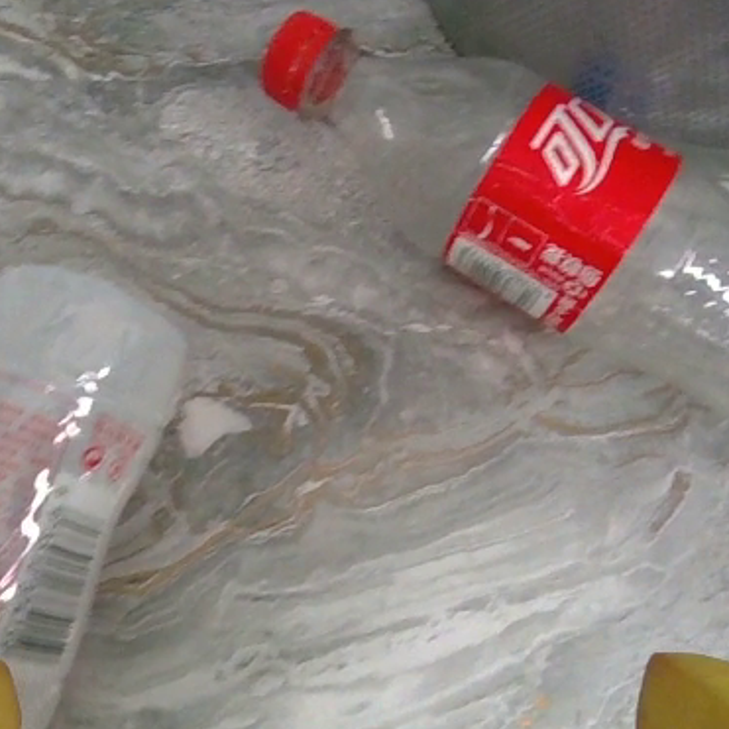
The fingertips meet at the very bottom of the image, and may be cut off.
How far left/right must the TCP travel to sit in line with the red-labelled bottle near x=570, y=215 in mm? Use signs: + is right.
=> 68
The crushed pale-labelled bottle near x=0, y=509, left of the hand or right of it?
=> left
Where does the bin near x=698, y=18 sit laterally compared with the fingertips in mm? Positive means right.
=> 112
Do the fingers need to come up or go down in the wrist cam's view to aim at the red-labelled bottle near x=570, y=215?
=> up
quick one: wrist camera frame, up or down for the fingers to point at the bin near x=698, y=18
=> up
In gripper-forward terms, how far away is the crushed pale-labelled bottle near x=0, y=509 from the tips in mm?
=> 79
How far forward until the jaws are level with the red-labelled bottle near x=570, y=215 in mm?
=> 147
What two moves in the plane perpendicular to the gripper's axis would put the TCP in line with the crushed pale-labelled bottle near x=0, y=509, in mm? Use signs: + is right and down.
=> -74, 24
